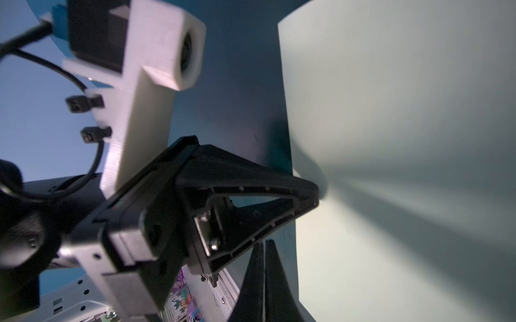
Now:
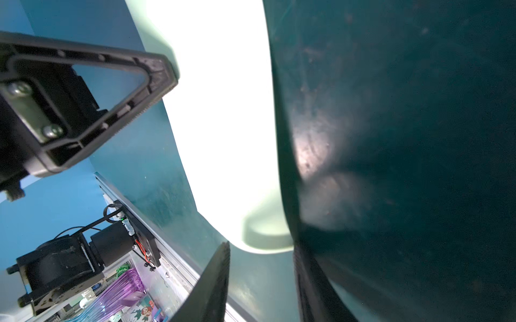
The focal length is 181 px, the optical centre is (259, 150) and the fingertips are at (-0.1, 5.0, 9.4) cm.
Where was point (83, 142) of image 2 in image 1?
[234, 253]
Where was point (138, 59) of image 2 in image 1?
[296, 190]
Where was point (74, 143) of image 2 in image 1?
[228, 254]
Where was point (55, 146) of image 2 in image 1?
[216, 258]
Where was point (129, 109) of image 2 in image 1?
[274, 226]
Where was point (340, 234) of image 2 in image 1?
out of view
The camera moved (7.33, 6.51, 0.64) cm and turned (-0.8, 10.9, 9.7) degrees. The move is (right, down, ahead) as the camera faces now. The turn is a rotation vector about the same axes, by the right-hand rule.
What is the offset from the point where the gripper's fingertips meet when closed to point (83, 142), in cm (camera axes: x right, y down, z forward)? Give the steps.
Match in image 1: (234, 253)
Lens distortion: small
Corrected for the turn = (234, 253) rotated by (0.8, -10.9, -9.7) degrees = (216, 259)
Shift in x = 216 - 83 = 133 px
Pixels from centre = 216 - 259 = -43 px
Depth = (focal length * move right - pixels from centre * move ahead) / shift = (181 * 7.33 - (-43) * 0.64) / 133 = (1326.73 - (-27.52)) / 133 = 1354.25 / 133 = 10.2 cm
Right of the camera = (x - centre x) * depth / focal length = (83 - 259) * 10.2 / 181 = -9.9 cm
Down from the camera = (y - centre y) * depth / focal length = (142 - 150) * 10.2 / 181 = -0.5 cm
From the fingertips = (right, down, depth) - fingertips = (-9.9, -0.5, 10.2) - (-0.1, 5.0, 9.4) = (-9.8, -5.5, 0.8) cm
Between the fingers? no
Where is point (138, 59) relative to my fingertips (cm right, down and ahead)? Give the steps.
Match in image 1: (296, 190)
Lens distortion: small
Corrected for the turn = (296, 190) rotated by (0.8, -10.9, -9.7) degrees = (267, 183)
Shift in x = 267 - 138 = 129 px
Pixels from centre = 267 - 259 = 8 px
Depth = (focal length * move right - pixels from centre * move ahead) / shift = (181 * 7.33 - 8 * 0.64) / 129 = (1326.73 - 5.12) / 129 = 1321.61 / 129 = 10.2 cm
Right of the camera ~ -6.8 cm
Down from the camera ~ -4.8 cm
From the fingertips = (right, down, depth) - fingertips = (-6.8, -4.8, 10.2) - (-0.1, 5.0, 9.4) = (-6.7, -9.8, 0.8) cm
Between the fingers? no
